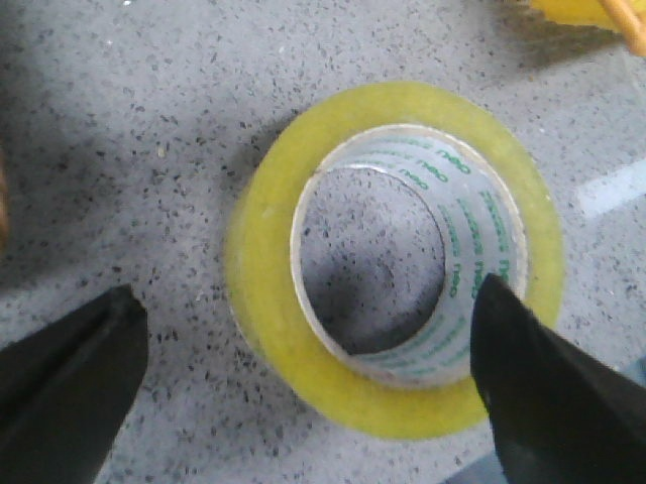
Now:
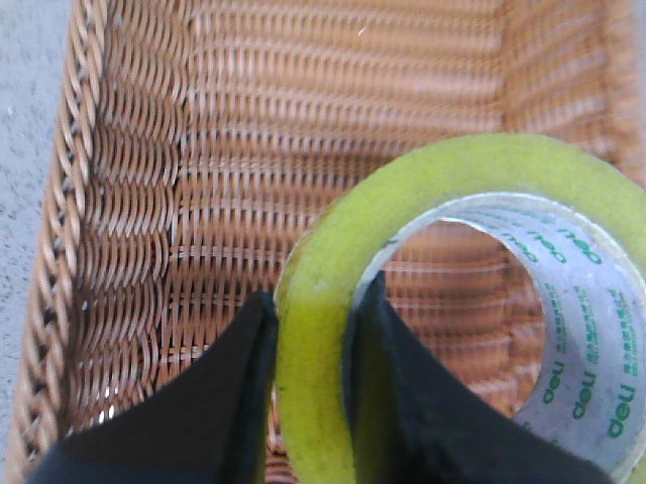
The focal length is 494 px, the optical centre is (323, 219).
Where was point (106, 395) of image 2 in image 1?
out of view
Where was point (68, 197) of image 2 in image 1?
out of view
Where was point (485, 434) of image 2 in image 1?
on the gripper
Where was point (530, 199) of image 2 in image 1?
moved
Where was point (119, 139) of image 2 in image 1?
out of view
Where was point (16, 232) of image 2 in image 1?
out of view
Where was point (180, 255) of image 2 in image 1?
out of view
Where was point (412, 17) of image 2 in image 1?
out of view
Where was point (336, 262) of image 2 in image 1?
moved
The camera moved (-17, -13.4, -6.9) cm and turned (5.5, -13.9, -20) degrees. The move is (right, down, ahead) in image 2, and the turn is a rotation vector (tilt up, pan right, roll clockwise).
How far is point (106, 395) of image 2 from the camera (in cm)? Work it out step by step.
In image 1: out of view, so can't triangulate
Depth ≈ 20.5 cm
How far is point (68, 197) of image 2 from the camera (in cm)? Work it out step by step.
In image 1: out of view, so can't triangulate
Depth ≈ 19.1 cm
